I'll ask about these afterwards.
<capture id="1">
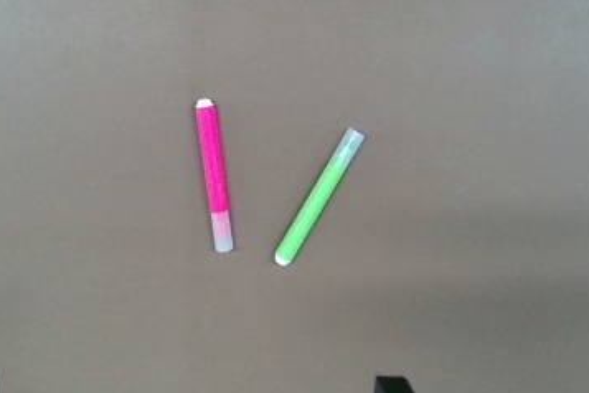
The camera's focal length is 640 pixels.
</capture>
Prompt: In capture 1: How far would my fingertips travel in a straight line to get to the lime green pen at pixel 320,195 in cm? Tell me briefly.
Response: I'd put it at 39.5 cm.

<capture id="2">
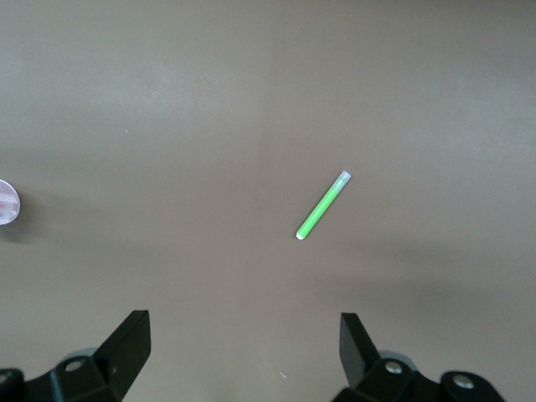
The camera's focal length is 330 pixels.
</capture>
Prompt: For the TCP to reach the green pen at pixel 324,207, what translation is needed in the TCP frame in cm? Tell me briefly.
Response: 10.2 cm right, 1.0 cm up and 36.5 cm forward in the hand's frame.

